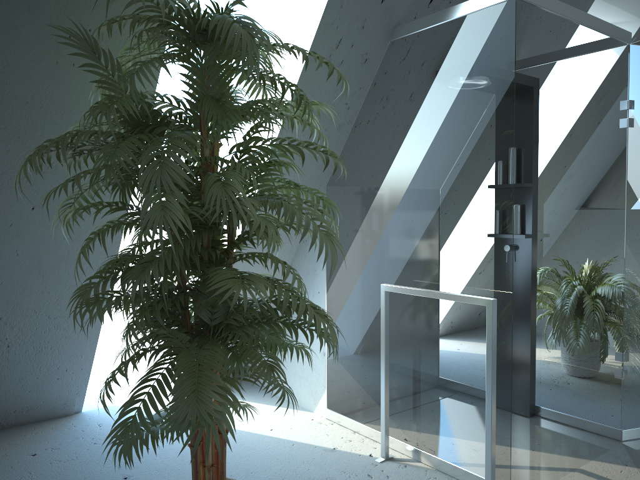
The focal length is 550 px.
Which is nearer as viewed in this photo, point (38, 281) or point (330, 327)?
point (330, 327)

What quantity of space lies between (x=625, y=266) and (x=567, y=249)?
323mm

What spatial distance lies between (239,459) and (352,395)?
71 cm

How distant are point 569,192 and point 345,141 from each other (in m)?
1.28

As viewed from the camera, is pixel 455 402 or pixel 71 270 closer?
pixel 455 402

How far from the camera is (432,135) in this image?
2.56m

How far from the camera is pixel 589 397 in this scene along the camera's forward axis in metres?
3.04

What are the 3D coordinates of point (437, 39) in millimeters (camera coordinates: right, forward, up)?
(535, 2517, 910)

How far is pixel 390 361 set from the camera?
2822 millimetres

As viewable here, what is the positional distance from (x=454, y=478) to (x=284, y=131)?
6.00ft

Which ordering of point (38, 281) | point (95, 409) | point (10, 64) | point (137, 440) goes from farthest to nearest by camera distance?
point (95, 409)
point (38, 281)
point (10, 64)
point (137, 440)

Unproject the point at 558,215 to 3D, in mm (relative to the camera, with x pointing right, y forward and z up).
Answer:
(1353, 3145, 140)

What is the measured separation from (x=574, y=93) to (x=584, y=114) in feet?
0.44

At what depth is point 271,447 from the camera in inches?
112

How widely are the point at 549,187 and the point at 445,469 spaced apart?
1668 millimetres

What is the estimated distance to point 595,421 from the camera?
9.89ft

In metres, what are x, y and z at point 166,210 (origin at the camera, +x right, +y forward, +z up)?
(-0.39, 1.40, 0.08)

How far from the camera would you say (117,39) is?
2088mm

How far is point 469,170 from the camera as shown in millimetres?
2404

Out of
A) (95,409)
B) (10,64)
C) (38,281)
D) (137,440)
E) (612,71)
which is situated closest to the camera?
(137,440)

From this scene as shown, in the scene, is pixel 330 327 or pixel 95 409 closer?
pixel 330 327

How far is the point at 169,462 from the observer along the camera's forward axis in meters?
2.69

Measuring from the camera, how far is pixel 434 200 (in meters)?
2.56
